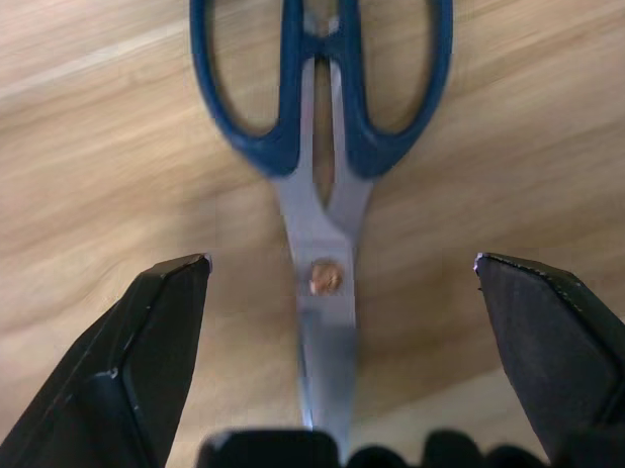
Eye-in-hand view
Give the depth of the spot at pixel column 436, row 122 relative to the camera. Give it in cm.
12.3 cm
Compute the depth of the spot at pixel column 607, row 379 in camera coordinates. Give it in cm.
6.2 cm
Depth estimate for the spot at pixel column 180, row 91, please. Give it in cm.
13.1 cm
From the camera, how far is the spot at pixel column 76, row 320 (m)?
0.127 m
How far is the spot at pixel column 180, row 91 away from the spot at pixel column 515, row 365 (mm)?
124 mm
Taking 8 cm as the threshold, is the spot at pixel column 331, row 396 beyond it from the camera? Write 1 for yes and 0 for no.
1
